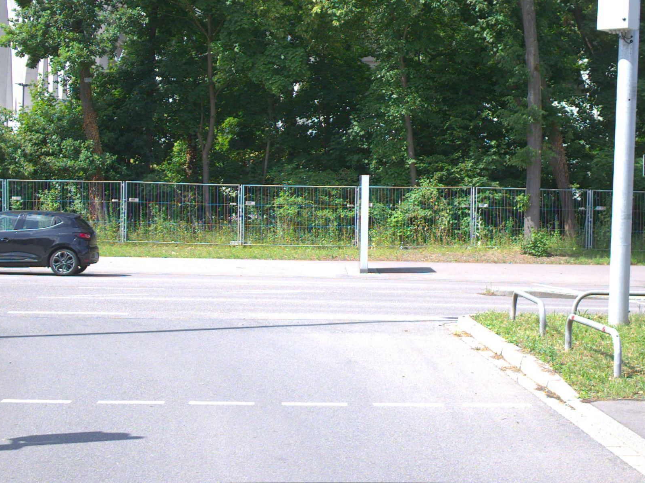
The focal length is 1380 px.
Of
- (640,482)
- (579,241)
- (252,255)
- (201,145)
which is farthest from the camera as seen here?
(201,145)

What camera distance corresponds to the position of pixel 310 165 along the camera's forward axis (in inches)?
1802

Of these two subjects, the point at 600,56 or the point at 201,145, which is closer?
the point at 600,56

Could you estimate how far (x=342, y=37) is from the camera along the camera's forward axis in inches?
1768

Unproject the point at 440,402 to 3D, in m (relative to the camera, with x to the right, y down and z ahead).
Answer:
(0.92, 1.25, 10.76)

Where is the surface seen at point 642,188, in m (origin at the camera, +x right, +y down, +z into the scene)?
(9.90, -1.64, 42.72)

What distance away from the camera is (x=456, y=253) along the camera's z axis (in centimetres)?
3961

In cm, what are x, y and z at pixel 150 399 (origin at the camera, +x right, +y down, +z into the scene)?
(-132, 120, 1057)

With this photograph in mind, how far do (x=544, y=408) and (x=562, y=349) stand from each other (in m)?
2.71

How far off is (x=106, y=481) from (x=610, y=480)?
9.38ft

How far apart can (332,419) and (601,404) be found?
2120 mm

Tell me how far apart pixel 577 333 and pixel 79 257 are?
17.7 m

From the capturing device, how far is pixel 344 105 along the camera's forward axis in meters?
46.3

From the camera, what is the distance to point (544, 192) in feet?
130

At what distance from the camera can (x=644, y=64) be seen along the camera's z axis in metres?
43.7

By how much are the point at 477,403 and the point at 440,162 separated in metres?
33.0

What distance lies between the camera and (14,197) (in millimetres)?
41264

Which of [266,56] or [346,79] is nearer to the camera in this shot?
[266,56]

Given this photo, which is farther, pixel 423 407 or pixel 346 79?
pixel 346 79

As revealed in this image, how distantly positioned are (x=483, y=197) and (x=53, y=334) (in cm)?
2890

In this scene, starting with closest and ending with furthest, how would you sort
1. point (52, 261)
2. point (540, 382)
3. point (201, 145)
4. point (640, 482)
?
1. point (640, 482)
2. point (540, 382)
3. point (52, 261)
4. point (201, 145)

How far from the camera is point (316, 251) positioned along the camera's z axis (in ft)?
132

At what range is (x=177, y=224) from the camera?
1649 inches
